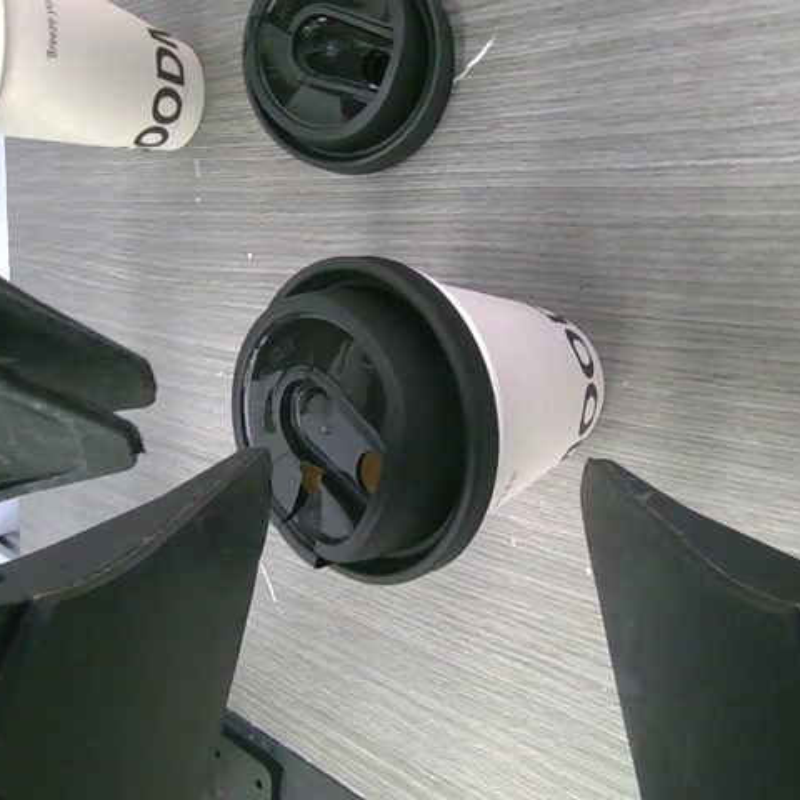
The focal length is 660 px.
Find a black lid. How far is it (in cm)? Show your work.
Pixel: (345, 75)
Opposite edges: (247, 86), (450, 86)
Size in the image = 450 - 247 = 203 px
Real size: about 8.4 cm
Depth = focal length * real size / size in the image = 660 * 8.4 / 203 = 27.3 cm
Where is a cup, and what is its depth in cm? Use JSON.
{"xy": [409, 400], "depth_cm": 14.9}
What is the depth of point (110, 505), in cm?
47.2
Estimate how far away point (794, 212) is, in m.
0.21
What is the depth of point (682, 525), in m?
0.10
